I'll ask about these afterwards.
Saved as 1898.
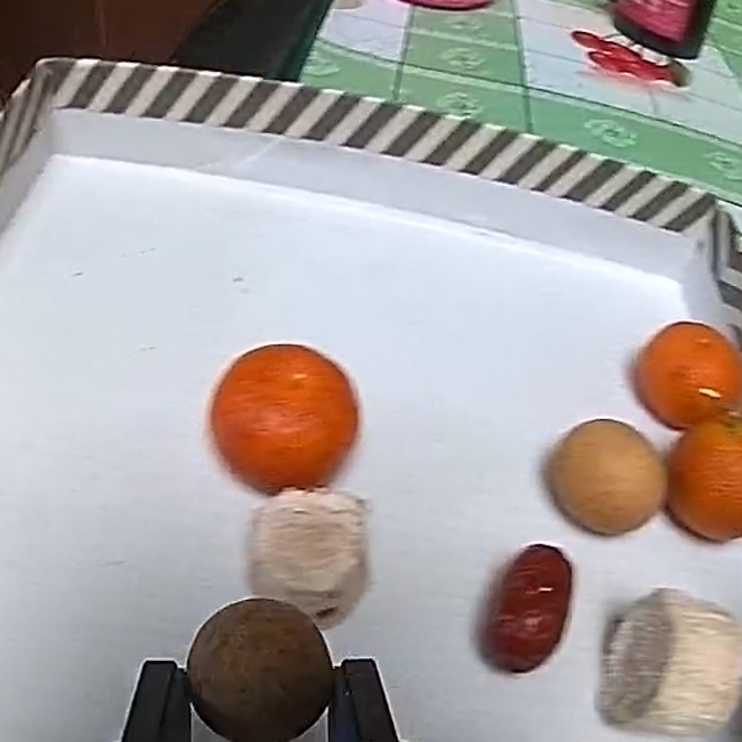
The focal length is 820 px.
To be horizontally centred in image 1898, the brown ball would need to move right.
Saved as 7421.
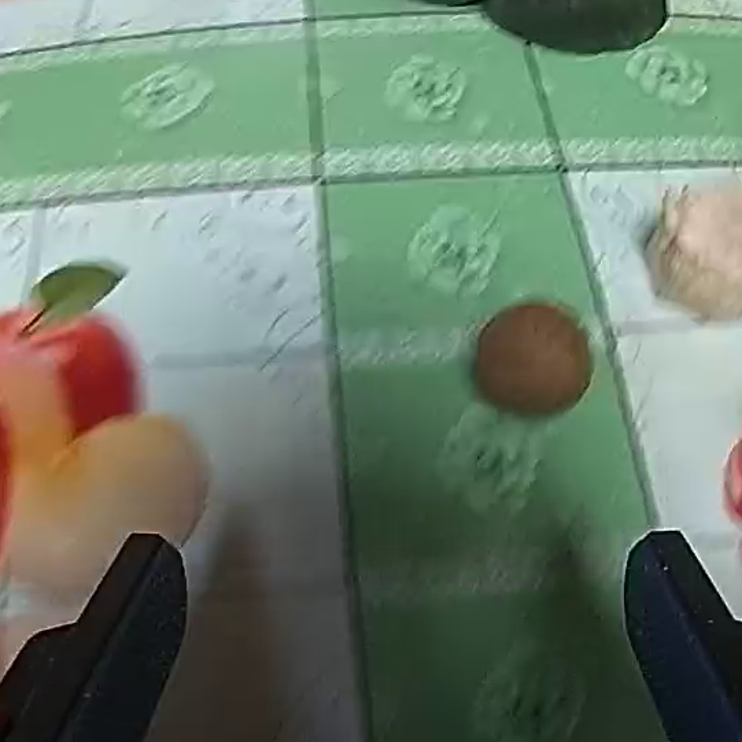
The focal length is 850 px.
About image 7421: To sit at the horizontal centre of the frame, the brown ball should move left.
